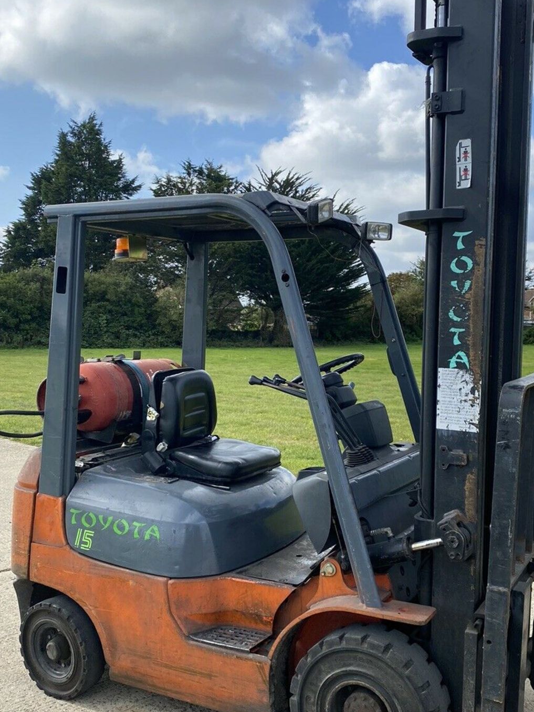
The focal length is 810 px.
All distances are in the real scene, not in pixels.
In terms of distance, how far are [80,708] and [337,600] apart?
1.55 m

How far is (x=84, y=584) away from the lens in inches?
149

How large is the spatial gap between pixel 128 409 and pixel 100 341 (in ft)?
84.4

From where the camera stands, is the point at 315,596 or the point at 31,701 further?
the point at 31,701

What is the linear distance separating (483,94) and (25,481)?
275 cm

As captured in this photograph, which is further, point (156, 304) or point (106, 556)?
point (156, 304)

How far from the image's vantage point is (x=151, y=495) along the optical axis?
366cm

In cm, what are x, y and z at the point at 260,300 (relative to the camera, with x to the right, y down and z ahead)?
(-22, -200, 2915)

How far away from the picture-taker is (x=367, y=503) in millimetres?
3284

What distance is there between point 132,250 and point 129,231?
14cm

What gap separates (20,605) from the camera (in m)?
4.11

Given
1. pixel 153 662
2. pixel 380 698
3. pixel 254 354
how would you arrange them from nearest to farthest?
pixel 380 698
pixel 153 662
pixel 254 354

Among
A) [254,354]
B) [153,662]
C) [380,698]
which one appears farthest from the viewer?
[254,354]

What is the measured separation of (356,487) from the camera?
324 centimetres

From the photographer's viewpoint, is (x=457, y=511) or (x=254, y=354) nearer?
(x=457, y=511)

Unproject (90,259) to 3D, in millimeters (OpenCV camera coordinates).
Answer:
(-9129, -4977, 42717)

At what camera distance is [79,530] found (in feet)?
12.5

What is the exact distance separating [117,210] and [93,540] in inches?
59.5

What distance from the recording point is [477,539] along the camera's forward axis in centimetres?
302

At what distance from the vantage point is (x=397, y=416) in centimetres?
1446

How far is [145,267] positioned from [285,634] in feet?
105

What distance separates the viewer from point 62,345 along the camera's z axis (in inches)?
149

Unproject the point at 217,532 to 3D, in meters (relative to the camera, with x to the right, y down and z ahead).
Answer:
(-0.22, 0.77, 3.53)
